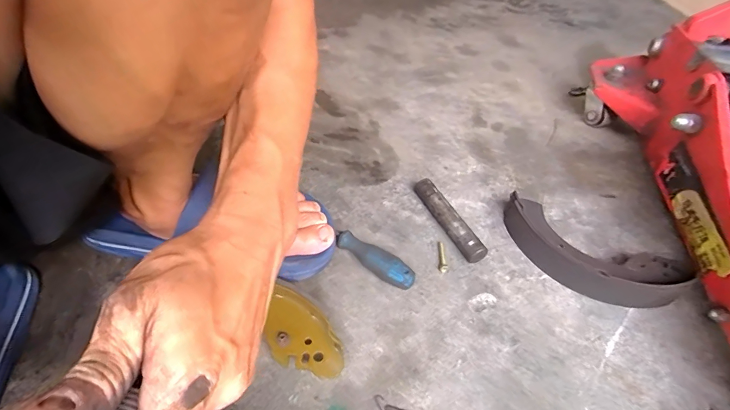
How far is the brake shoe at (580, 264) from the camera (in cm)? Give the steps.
Opposite edges: (503, 208), (688, 288)
True size across the line of sight ~ 23.1 cm
Size in pixels = sqrt((688 - 503)**2 + (288 - 208)**2) = 202 px
Focal length ~ 380 px
Distance = focal length * true size / size in pixels = 380 * 23.1 / 202 = 43.5 cm
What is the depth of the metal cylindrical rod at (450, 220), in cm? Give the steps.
Opposite edges: (417, 181), (481, 260)
True size across the line of sight ~ 12.5 cm
Size in pixels = sqrt((481 - 417)**2 + (260 - 181)**2) = 102 px
Distance = focal length * true size / size in pixels = 380 * 12.5 / 102 = 46.6 cm
